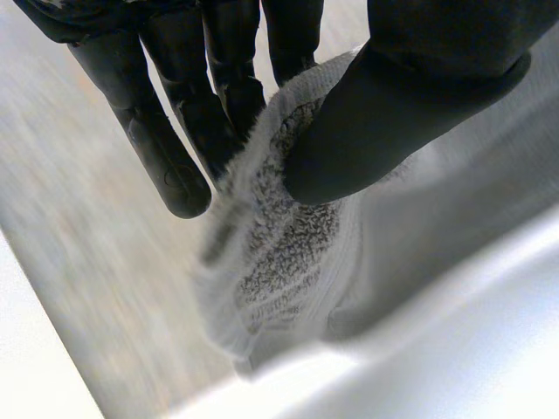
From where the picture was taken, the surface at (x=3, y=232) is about 55 cm away.
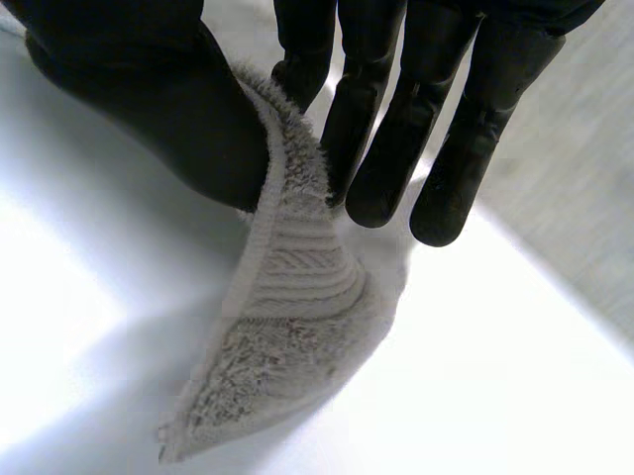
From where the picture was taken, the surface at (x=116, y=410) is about 18 cm away.
